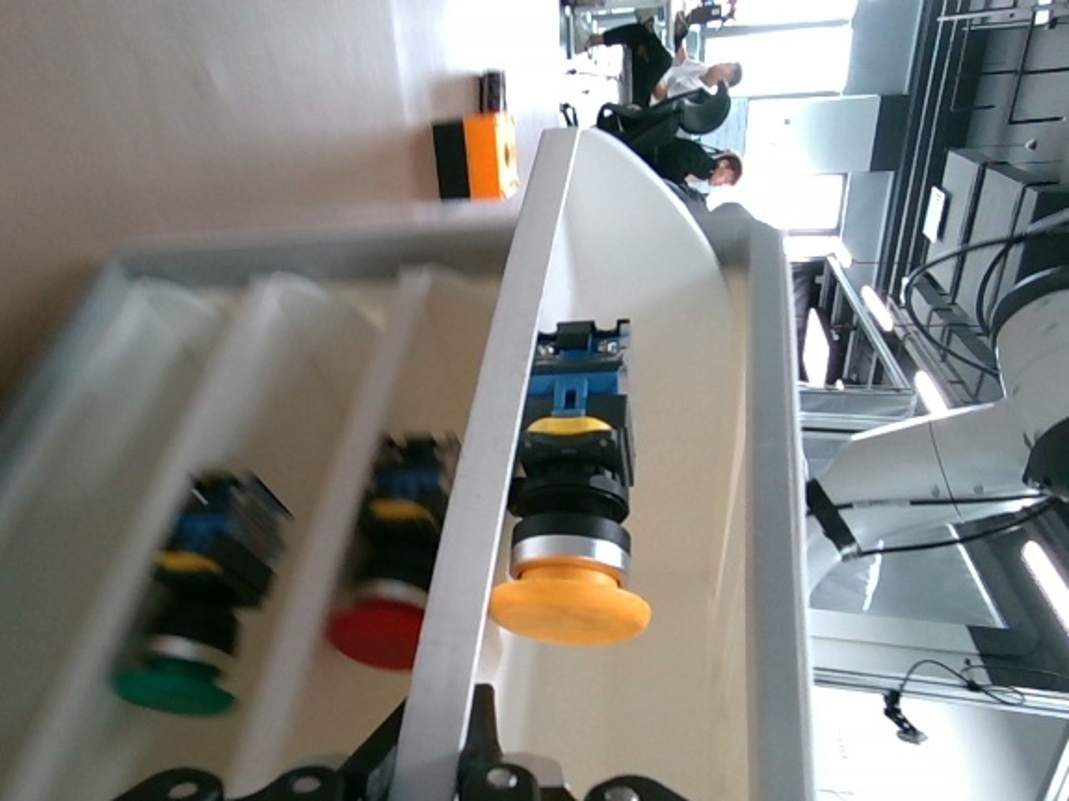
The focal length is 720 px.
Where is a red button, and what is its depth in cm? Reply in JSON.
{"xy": [385, 627], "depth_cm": 22.2}
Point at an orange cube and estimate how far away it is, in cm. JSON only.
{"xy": [475, 153], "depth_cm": 69.3}
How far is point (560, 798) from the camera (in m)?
0.120
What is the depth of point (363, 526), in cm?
23.9
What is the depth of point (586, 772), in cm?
22.6
